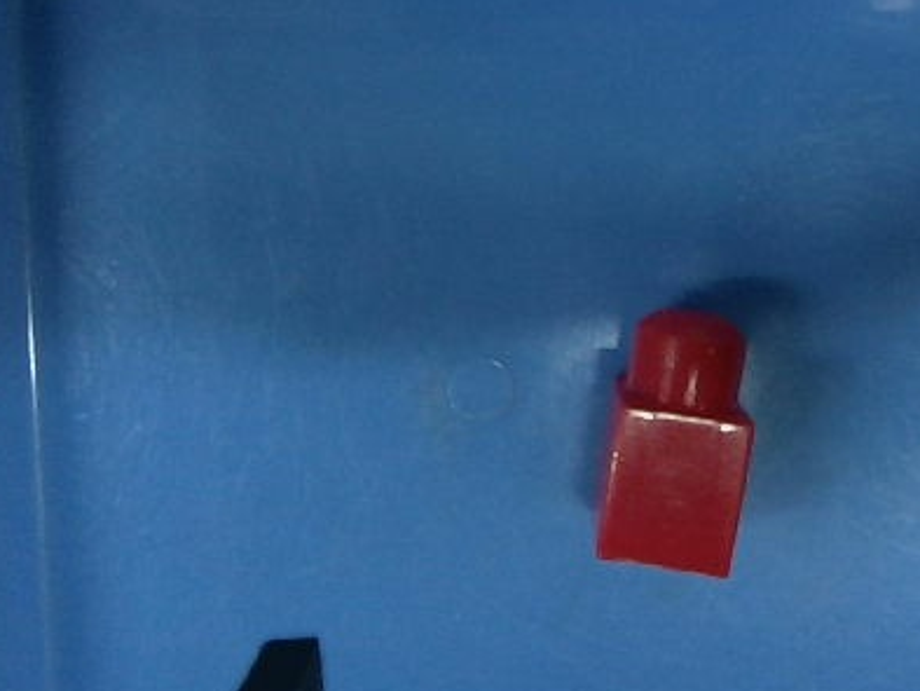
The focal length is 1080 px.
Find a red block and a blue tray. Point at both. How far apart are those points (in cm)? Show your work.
Red block: pixel (680, 427), depth ≈ 24.5 cm
Blue tray: pixel (296, 141), depth ≈ 26.5 cm
Gap across the image ≈ 11.4 cm
Depth gap = 26.5 - 24.5 = 2.0 cm
Total distance = √(gap across the image² + depth gap²) = √(11.4² + 2.0²) = 11.6 cm
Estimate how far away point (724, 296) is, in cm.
27.0
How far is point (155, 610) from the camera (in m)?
0.28
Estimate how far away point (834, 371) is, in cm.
27.3
